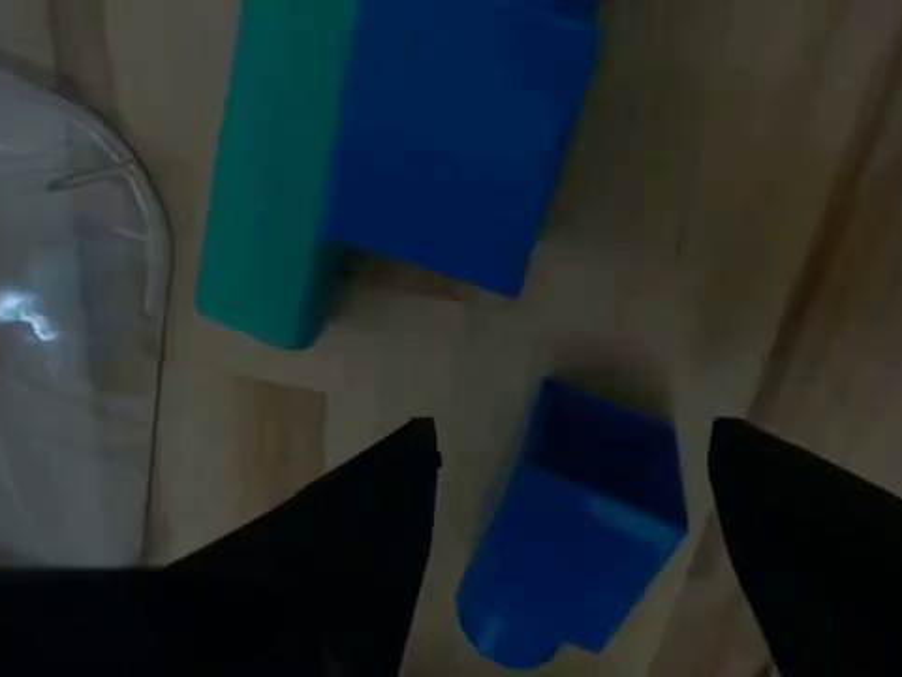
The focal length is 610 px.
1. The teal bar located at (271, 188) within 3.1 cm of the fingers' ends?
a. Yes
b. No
b
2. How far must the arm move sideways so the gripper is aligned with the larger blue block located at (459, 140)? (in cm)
Left: 1.9 cm
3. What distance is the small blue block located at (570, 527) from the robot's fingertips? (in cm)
1.4 cm
